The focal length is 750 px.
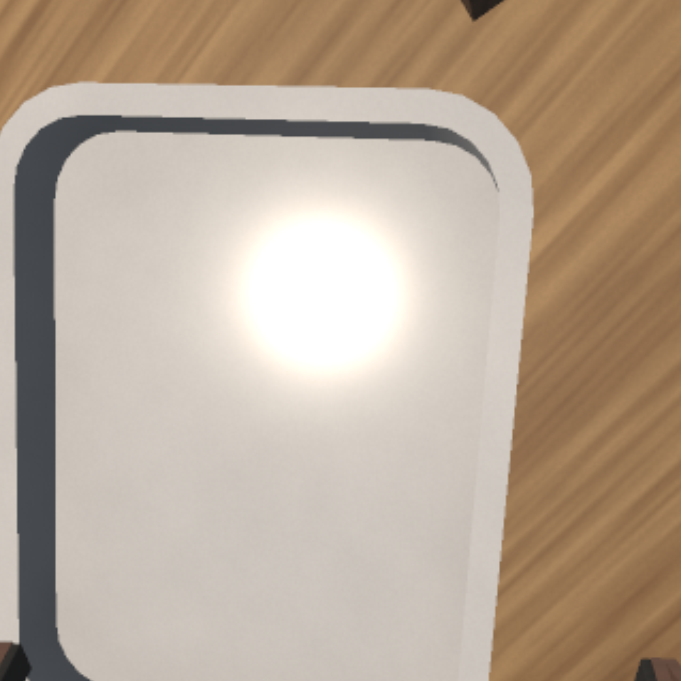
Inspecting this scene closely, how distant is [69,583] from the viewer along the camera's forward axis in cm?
18.5

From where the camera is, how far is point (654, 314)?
15.4 cm

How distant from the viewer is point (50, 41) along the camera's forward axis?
183mm

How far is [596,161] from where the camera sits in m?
0.156

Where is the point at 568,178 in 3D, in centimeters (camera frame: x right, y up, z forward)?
(4.7, 3.3, 15.7)

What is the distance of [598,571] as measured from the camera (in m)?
0.158

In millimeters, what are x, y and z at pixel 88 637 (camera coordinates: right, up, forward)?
(-63, -74, 185)

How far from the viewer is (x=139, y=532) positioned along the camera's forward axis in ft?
0.590

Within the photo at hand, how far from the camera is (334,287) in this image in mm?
167

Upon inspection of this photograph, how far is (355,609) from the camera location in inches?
6.62
